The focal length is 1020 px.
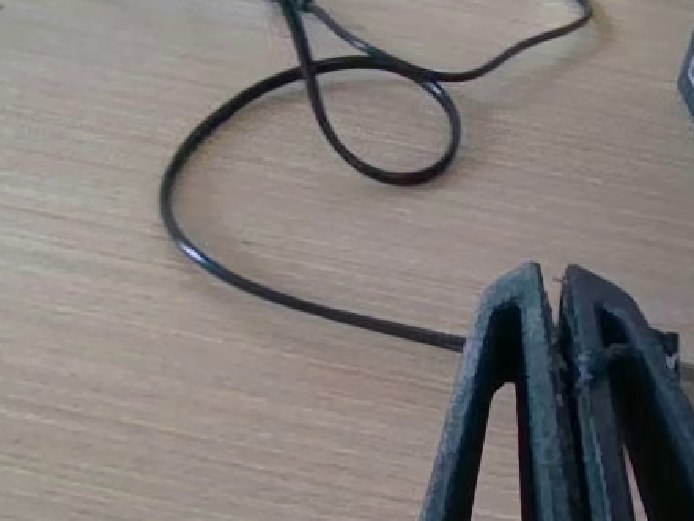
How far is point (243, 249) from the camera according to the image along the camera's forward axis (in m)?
0.330

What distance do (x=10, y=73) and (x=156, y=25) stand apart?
2.37 inches

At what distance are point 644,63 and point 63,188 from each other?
0.767 ft

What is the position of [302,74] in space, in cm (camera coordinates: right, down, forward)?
(-1.6, -6.9, 39.4)

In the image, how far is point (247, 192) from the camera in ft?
1.145

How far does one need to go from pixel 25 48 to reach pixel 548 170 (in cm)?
20.2

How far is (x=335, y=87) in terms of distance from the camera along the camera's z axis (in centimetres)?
39.8

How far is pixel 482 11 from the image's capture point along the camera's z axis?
1.447ft

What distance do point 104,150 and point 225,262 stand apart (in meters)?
0.070

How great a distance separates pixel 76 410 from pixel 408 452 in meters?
0.090

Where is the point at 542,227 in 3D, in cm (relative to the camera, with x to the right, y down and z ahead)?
(6.6, -1.1, 34.2)

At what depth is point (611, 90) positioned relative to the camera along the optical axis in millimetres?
401

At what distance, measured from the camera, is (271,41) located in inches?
16.41

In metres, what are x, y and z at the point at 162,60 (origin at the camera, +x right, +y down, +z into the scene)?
(-0.069, -0.075, 0.404)

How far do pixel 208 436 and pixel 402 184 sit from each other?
0.122m

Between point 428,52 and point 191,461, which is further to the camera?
point 428,52

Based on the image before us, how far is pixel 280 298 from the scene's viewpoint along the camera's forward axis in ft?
1.010

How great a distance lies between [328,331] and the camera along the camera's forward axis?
305 millimetres

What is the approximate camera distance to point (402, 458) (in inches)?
10.68

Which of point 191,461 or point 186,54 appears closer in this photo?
point 191,461

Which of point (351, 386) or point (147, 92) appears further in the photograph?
point (147, 92)
